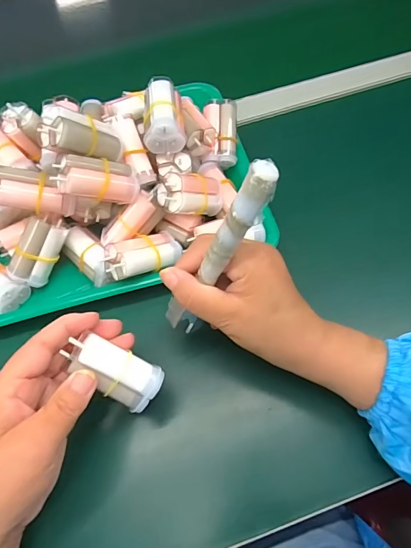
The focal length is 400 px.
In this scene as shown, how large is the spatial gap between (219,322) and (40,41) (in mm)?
1708

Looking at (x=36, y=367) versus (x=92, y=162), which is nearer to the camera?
(x=36, y=367)

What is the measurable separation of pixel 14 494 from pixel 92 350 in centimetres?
9.3

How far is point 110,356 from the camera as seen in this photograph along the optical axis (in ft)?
0.913

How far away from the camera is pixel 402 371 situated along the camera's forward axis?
280 millimetres

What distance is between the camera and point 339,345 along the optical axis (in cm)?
28.5

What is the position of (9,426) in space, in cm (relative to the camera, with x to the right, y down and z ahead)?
(-11.8, 9.2, 24.1)

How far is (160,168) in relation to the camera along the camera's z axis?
377 millimetres

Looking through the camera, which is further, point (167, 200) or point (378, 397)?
point (167, 200)

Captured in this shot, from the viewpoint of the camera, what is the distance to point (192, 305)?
0.930 feet

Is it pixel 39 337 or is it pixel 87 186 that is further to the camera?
pixel 87 186

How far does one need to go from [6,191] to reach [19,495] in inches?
9.05

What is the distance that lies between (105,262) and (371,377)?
237mm

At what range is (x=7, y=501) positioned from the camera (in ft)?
0.760

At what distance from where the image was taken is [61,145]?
31.8 centimetres

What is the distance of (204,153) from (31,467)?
311 mm

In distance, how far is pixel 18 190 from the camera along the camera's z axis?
0.340 meters

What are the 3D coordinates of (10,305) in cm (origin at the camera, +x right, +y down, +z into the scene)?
(-18.4, 2.9, 37.9)

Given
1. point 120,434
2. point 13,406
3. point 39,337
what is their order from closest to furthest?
1. point 13,406
2. point 39,337
3. point 120,434

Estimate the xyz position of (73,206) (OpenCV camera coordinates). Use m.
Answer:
(-0.118, -0.060, 0.360)

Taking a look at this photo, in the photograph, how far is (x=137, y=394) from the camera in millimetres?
282

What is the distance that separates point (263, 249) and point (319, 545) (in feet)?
0.994

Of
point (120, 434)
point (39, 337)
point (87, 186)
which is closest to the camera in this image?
point (39, 337)
